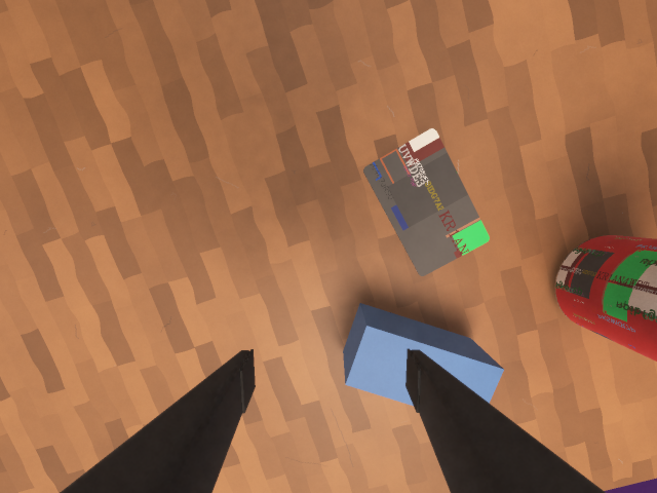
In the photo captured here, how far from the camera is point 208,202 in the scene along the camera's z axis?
0.620 ft

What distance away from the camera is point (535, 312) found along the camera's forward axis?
0.641ft

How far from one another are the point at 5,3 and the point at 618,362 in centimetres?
48.1

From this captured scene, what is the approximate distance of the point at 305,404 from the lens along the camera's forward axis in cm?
20.8

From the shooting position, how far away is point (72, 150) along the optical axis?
0.610ft

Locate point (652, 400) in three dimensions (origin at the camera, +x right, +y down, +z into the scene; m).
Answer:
(0.240, 0.114, 0.203)

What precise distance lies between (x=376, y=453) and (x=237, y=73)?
29.1cm

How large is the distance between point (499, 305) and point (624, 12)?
198 mm

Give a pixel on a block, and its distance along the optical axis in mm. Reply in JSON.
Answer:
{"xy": [387, 350], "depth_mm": 160}

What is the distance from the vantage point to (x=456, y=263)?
19.2 centimetres

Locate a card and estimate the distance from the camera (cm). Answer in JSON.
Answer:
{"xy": [426, 202], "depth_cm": 18.6}

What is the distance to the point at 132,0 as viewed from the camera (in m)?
0.173

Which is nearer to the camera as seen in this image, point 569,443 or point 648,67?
point 648,67

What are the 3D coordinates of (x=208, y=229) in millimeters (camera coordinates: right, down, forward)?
(-84, -12, 191)

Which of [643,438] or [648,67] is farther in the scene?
[643,438]

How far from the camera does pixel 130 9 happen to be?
0.570ft

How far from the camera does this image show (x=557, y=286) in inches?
7.31

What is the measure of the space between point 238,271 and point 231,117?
10.4 centimetres
